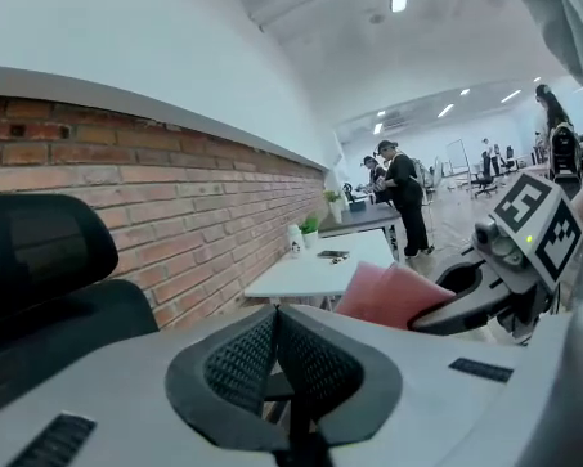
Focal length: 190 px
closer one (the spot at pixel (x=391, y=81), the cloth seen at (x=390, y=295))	the cloth seen at (x=390, y=295)
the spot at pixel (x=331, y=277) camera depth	79.2 centimetres
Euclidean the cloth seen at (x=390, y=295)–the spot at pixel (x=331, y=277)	62.7 centimetres
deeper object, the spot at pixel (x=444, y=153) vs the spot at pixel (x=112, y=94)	the spot at pixel (x=444, y=153)
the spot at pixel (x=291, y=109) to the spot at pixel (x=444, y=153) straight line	482.8 centimetres
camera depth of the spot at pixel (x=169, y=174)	58.1 centimetres
